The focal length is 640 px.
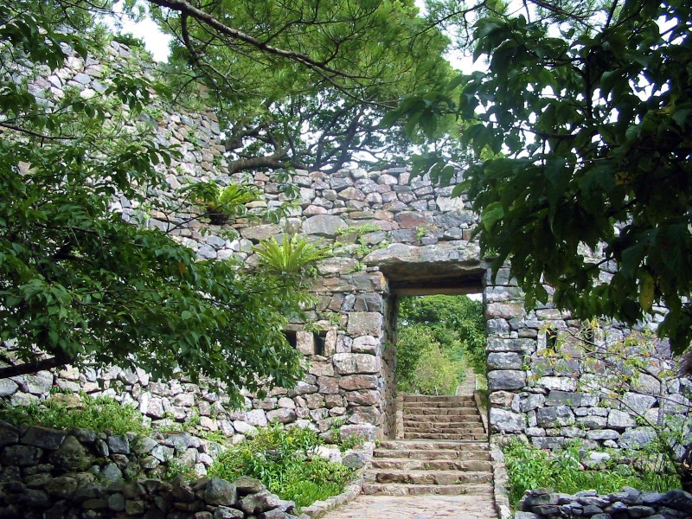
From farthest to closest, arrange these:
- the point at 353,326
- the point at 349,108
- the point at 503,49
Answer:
1. the point at 349,108
2. the point at 353,326
3. the point at 503,49

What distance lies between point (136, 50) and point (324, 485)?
18.0 feet

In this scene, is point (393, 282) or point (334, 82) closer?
point (334, 82)

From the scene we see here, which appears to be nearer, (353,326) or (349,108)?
(353,326)

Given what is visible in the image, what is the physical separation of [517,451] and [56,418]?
4.18 metres

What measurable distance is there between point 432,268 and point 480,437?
2.59 metres

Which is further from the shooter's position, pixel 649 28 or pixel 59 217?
pixel 59 217

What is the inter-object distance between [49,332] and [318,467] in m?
3.86

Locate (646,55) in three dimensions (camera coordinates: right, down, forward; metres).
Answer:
(0.98, -0.66, 2.08)

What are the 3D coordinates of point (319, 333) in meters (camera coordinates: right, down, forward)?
(-0.30, 0.84, 7.27)

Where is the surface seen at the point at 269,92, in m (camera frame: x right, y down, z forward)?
(-0.55, -1.20, 4.60)

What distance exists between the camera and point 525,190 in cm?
195

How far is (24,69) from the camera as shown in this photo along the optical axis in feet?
20.7

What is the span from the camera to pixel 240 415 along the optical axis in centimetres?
686

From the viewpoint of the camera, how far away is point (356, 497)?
226 inches

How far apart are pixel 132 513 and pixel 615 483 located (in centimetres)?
394

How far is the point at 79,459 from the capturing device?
4672 mm

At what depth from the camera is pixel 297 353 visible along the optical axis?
4934 millimetres

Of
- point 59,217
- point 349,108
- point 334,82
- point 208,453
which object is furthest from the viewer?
point 349,108

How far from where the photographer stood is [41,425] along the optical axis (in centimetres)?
475

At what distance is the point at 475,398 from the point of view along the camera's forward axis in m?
9.93

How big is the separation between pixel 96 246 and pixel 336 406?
4.02 m

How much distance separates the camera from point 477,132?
225 cm
